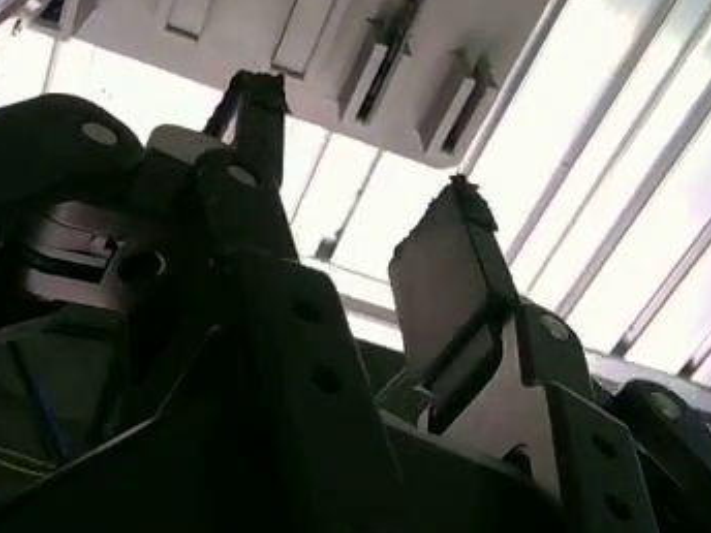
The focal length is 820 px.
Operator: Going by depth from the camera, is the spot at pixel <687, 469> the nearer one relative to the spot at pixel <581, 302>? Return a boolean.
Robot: true
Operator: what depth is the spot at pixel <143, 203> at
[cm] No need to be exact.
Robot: approx. 10cm
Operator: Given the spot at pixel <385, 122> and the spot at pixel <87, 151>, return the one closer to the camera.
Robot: the spot at pixel <87, 151>
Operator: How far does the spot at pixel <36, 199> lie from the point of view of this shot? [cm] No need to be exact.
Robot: approx. 9cm
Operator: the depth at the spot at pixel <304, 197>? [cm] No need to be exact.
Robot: approx. 37cm
